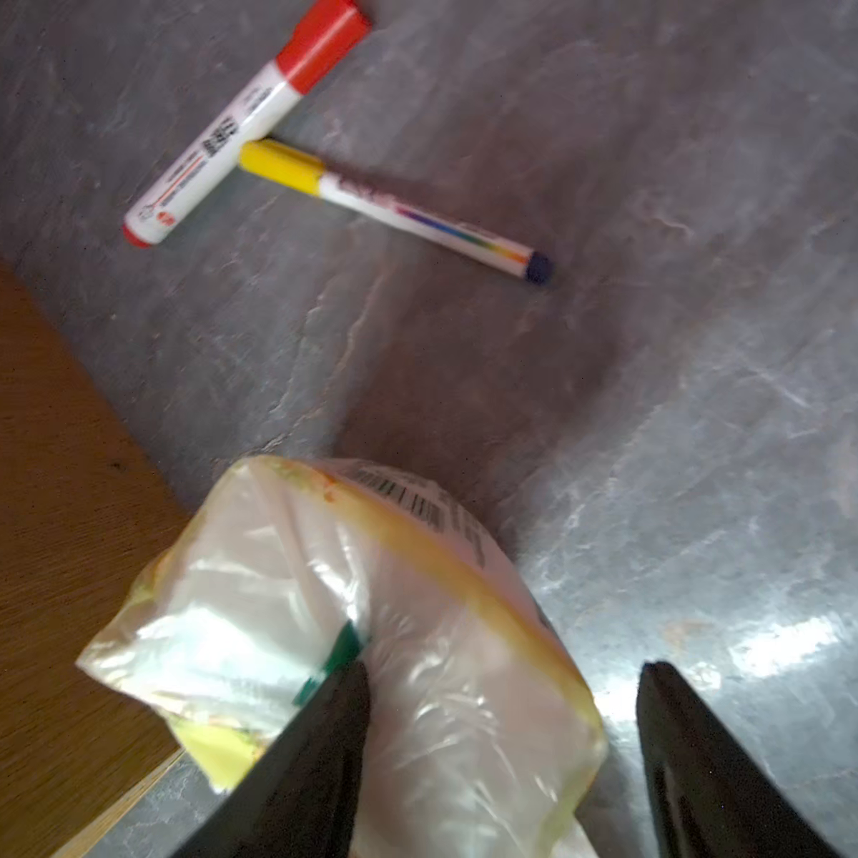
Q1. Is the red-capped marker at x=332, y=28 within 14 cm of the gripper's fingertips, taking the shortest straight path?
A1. No.

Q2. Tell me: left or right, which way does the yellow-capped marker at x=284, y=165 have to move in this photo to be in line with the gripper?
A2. Right.

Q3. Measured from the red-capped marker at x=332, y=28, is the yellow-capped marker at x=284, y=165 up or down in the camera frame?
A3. Down.

